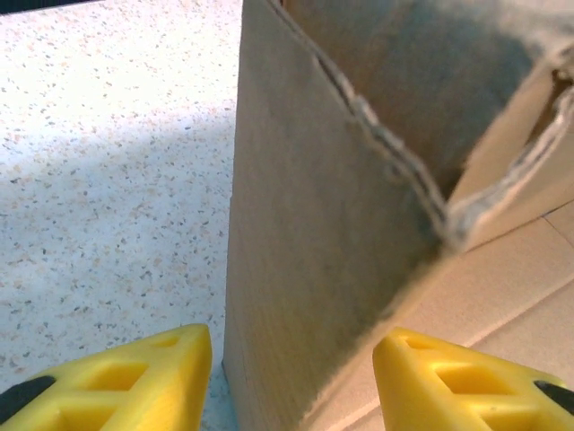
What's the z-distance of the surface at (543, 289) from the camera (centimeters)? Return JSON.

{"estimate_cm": 23.3}

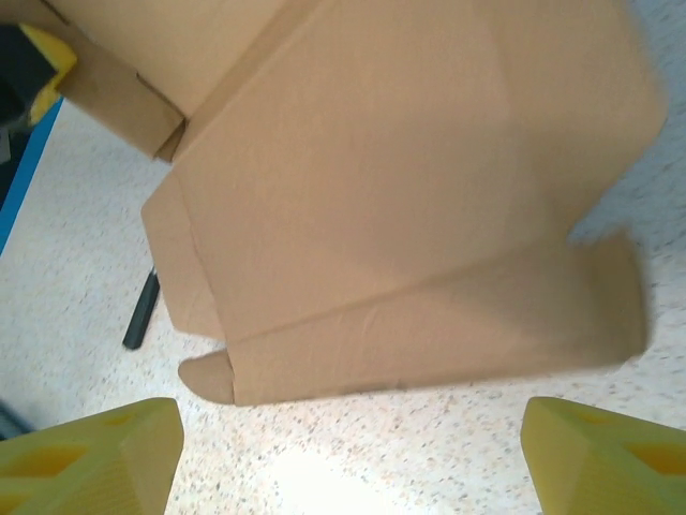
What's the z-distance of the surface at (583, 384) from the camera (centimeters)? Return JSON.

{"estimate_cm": 24.9}

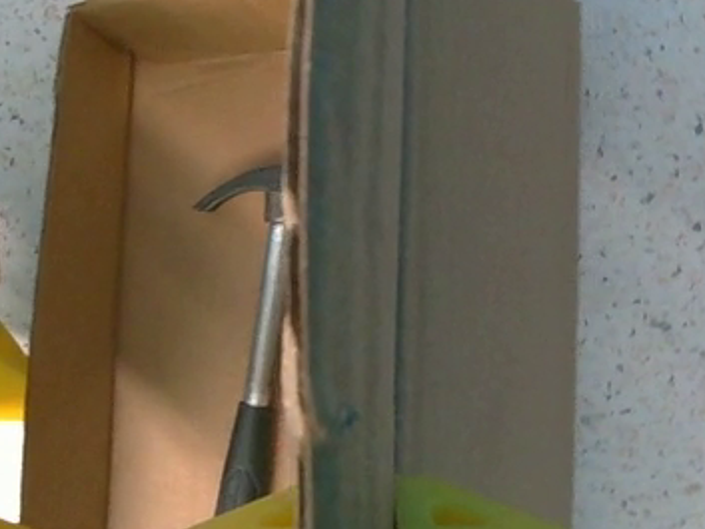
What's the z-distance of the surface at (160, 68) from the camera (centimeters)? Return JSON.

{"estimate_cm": 31.5}

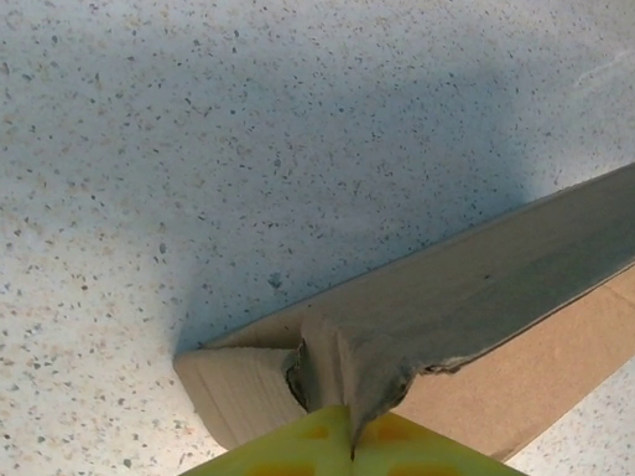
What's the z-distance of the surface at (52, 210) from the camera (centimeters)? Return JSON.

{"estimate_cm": 24.0}

